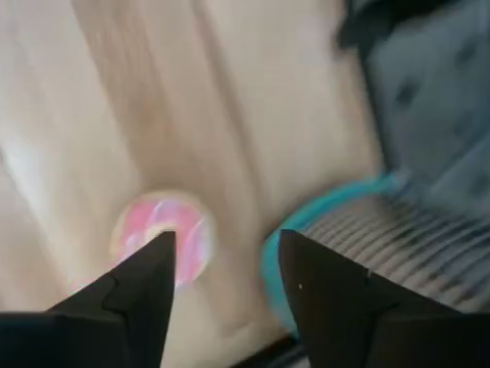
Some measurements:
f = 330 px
**Question:** In the picture, would the doughnut located at 193,237 be moved right or left to get to the teal basket located at 352,245?
**Answer:** right

**Question:** Which vertical direction, in this photo, should the gripper move to close the distance between itself and the teal basket located at 352,245?
**Answer:** down

